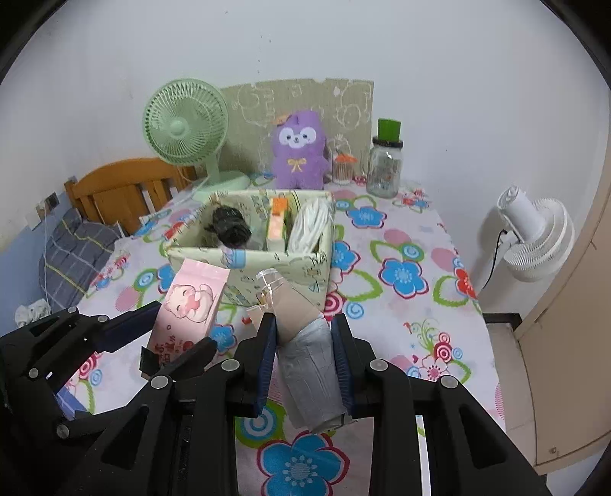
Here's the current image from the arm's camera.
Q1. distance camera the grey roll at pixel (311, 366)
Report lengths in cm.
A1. 10.7 cm

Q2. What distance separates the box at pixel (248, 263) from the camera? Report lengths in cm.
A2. 24.0 cm

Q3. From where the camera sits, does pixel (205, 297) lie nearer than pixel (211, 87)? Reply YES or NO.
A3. YES

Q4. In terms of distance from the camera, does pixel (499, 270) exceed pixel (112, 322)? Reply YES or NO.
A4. YES

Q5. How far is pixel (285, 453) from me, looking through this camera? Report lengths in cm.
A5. 16.9 cm

